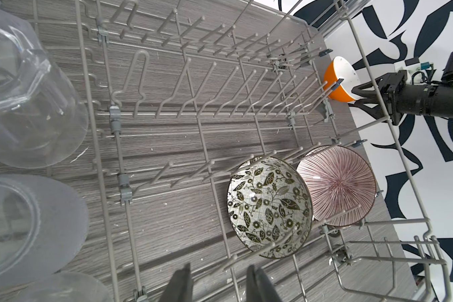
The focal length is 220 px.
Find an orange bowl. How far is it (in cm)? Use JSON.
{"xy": [339, 69], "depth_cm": 57.1}
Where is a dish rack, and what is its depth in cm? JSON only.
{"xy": [194, 69], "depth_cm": 38.3}
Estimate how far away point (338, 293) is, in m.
0.395
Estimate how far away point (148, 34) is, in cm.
34.7
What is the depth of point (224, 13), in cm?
47.9
